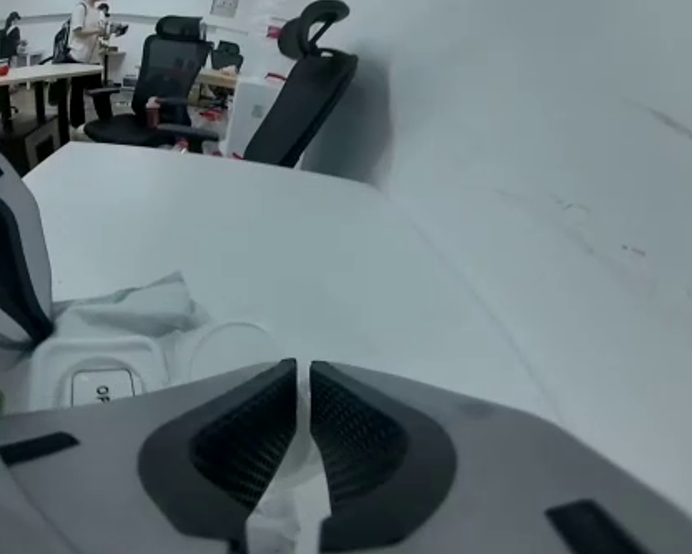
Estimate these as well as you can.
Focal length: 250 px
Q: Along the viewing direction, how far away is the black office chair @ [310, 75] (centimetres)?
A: Depth: 56.5 cm.
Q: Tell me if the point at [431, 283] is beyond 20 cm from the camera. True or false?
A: True.
